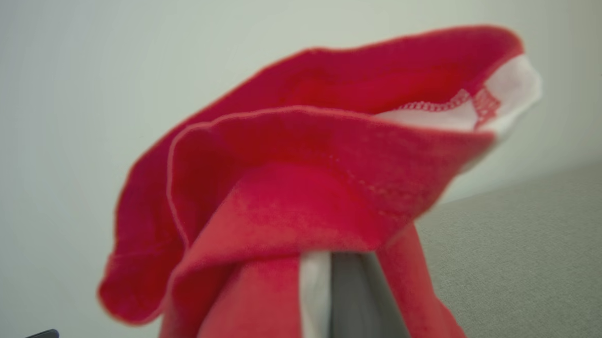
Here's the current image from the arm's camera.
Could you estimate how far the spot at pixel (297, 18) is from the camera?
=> 48.4 cm
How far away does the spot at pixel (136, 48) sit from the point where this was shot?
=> 47.0 cm
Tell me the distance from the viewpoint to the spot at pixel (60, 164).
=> 52.1 cm
